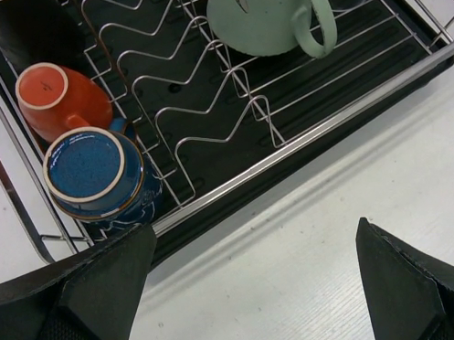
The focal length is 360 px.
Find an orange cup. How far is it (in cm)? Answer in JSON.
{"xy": [60, 100], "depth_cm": 26.2}
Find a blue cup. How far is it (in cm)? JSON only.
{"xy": [96, 168], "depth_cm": 22.2}
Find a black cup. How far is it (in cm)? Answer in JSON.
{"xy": [13, 13], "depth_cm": 26.5}
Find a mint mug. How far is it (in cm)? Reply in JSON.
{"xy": [259, 3], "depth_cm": 30.0}
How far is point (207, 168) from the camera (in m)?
0.34
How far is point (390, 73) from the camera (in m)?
0.39
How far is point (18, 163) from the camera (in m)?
0.35
